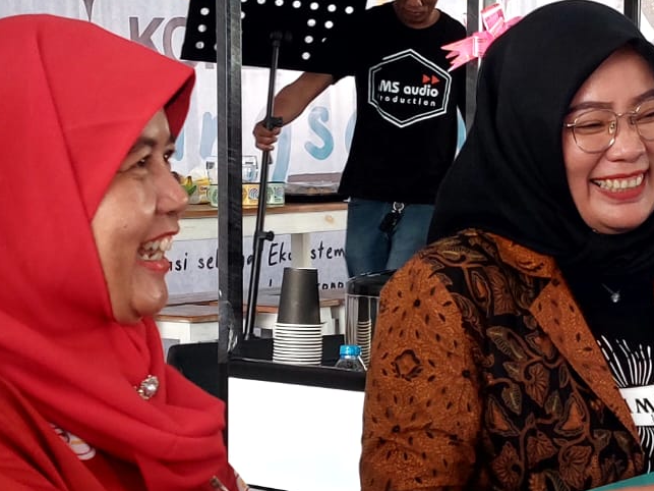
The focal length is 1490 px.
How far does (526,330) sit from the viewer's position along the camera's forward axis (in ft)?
7.29

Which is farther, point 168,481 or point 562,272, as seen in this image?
point 562,272

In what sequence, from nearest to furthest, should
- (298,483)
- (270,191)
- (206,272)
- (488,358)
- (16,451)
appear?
(16,451) → (488,358) → (298,483) → (270,191) → (206,272)

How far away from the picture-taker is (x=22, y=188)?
5.25ft

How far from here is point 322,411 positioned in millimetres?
4311

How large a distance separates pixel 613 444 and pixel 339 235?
6.85 metres

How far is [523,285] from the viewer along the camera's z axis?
2.27 m

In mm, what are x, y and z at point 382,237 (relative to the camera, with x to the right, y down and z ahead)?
(213, -29, 5671)

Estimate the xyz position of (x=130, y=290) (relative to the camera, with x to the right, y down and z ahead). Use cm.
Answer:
(-22, 5, 169)

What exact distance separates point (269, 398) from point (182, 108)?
8.93 feet

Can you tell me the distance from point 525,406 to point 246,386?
246 cm

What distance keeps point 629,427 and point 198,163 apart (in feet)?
22.0

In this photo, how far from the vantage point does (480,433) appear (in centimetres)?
218

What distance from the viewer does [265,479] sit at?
4468 millimetres

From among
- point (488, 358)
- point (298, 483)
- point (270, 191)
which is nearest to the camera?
point (488, 358)

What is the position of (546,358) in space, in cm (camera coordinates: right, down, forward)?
(33, 17, 221)

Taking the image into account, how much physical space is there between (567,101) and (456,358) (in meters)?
0.47

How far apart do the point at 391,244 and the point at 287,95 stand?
33.6 inches

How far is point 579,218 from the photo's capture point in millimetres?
2338

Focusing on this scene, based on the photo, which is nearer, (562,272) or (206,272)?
(562,272)

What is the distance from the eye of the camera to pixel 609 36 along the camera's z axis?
2359 mm

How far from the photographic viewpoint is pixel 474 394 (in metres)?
2.15
